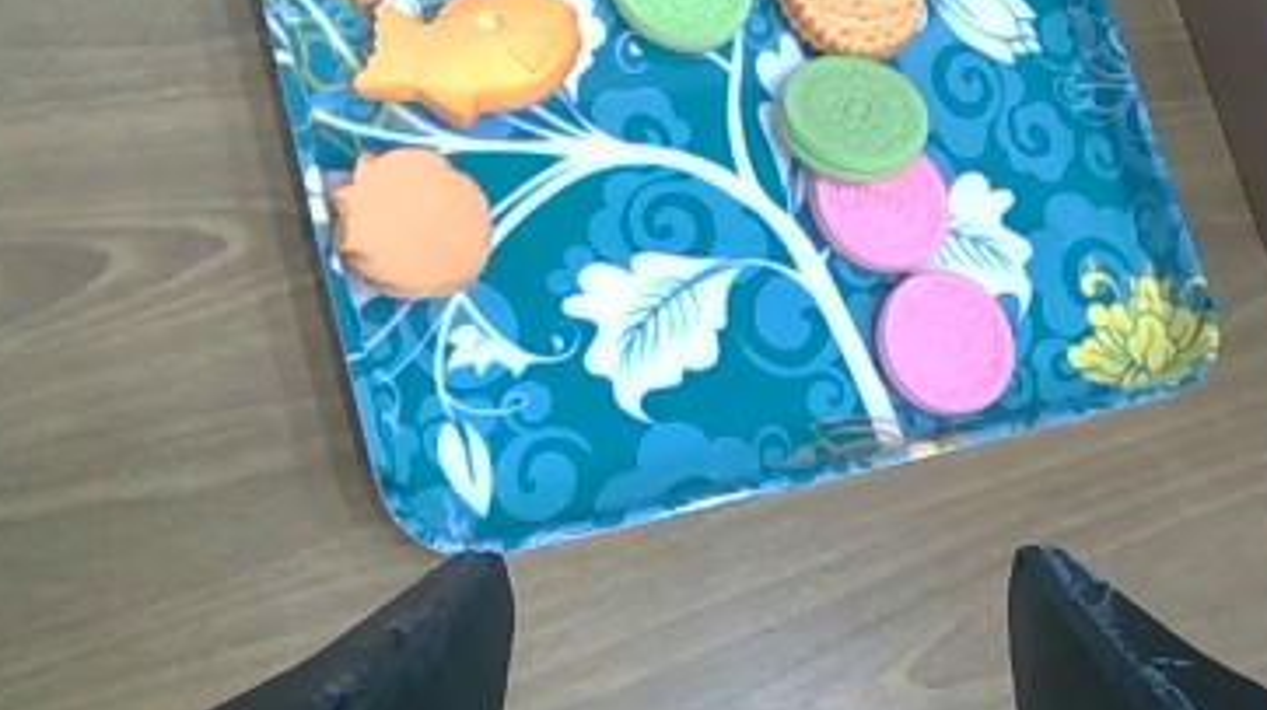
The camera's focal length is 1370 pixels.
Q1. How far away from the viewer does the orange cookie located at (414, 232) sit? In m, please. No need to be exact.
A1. Approximately 0.34 m

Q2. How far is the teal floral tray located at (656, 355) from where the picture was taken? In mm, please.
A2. Approximately 375 mm

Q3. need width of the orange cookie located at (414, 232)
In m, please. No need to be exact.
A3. Approximately 0.04 m

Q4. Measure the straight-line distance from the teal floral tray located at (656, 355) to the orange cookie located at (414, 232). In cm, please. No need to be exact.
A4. Approximately 7 cm

